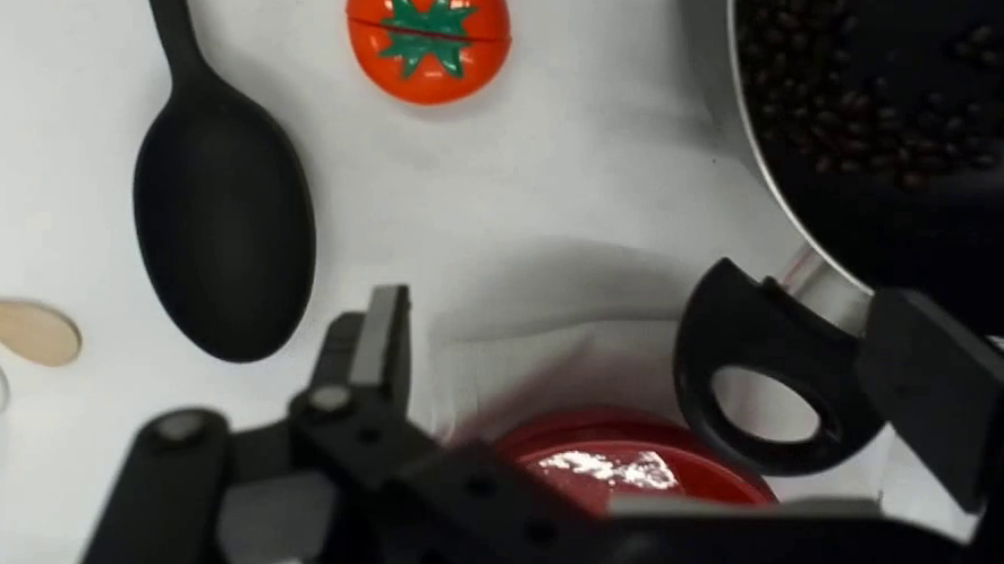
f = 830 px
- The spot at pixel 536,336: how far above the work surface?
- 0.0 cm
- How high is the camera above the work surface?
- 33.3 cm
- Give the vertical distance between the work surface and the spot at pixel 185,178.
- 2.2 cm
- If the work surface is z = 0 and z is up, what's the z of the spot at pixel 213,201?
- 2.3 cm
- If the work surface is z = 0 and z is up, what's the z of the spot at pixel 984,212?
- 1.5 cm
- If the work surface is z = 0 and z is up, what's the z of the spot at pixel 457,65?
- 4.8 cm
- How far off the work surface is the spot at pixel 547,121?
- 0.0 cm
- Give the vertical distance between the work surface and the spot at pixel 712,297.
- 10.0 cm
